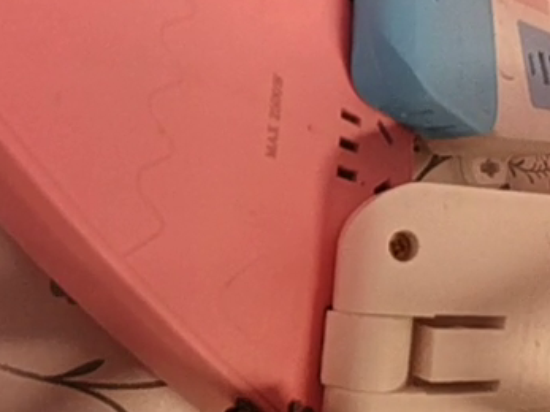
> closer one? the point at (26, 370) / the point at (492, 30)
It looks like the point at (26, 370) is nearer.
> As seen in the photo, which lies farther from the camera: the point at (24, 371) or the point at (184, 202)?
It would be the point at (24, 371).
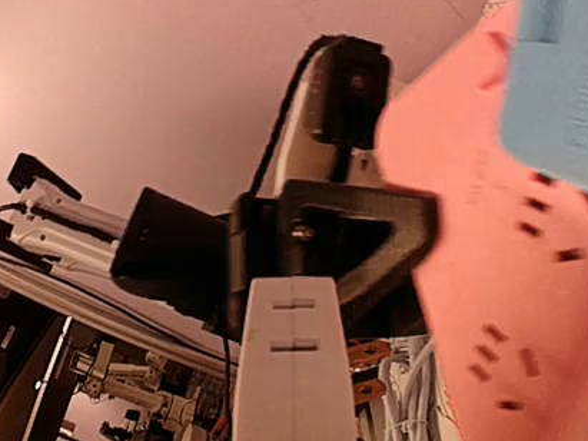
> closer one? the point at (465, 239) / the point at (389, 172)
It looks like the point at (465, 239) is nearer.
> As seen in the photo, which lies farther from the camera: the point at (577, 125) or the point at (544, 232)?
It would be the point at (544, 232).
